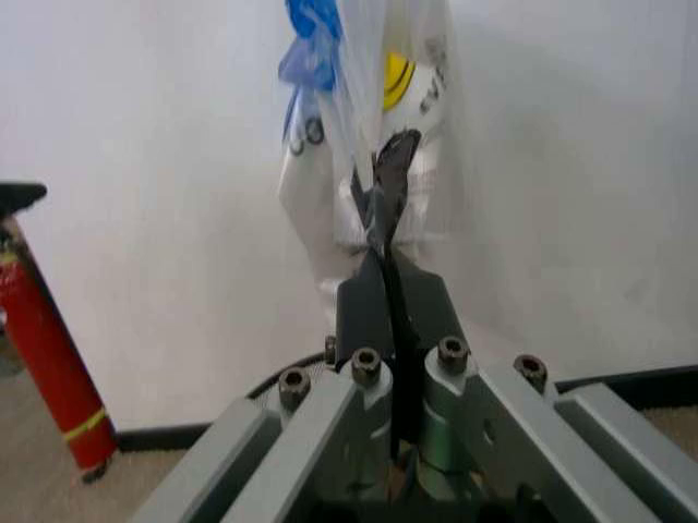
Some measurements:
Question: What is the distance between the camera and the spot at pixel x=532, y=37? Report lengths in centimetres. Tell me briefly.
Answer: From the viewpoint of this photo, the spot at pixel x=532, y=37 is 44.0 centimetres away.

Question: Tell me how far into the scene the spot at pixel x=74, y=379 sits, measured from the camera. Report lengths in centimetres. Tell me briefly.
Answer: The spot at pixel x=74, y=379 has a depth from the camera of 86.1 centimetres.

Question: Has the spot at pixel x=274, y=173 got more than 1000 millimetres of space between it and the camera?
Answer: No

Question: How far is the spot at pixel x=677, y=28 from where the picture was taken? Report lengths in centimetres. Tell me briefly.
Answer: From the lens, the spot at pixel x=677, y=28 is about 40.5 centimetres away.

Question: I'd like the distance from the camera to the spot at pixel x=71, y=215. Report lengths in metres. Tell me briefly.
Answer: The distance between the lens and the spot at pixel x=71, y=215 is 0.717 metres.

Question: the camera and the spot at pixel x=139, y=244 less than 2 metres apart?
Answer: Yes

